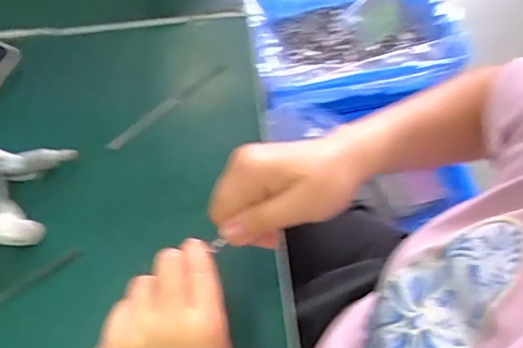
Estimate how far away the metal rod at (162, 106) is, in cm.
52.4
